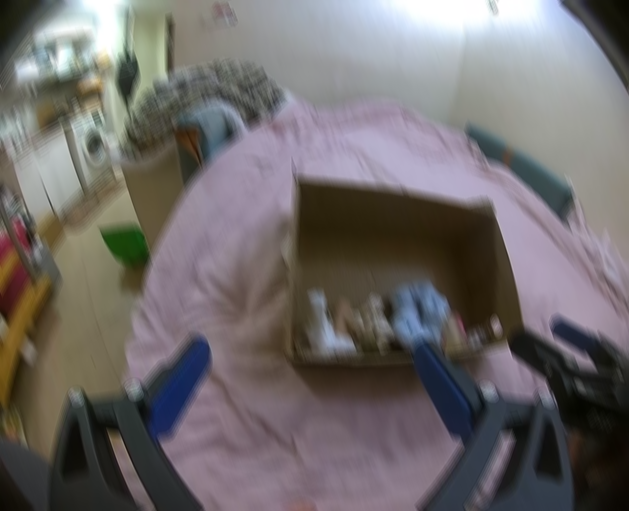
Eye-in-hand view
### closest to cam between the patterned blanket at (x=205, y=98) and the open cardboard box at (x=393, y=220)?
The open cardboard box.

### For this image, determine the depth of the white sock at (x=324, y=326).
Approximately 0.25 m.

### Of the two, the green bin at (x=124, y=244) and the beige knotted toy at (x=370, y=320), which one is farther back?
The green bin.

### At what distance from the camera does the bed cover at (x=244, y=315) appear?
Approximately 0.31 m.

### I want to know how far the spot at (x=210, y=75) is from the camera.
Approximately 0.66 m.

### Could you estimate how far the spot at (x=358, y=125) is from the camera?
Approximately 1.23 m.

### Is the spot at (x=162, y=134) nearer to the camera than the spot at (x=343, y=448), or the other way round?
The spot at (x=343, y=448).

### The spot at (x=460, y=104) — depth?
Approximately 1.29 m.

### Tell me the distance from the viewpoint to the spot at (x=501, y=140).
Approximately 0.97 m.

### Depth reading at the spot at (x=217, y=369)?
Approximately 0.23 m.

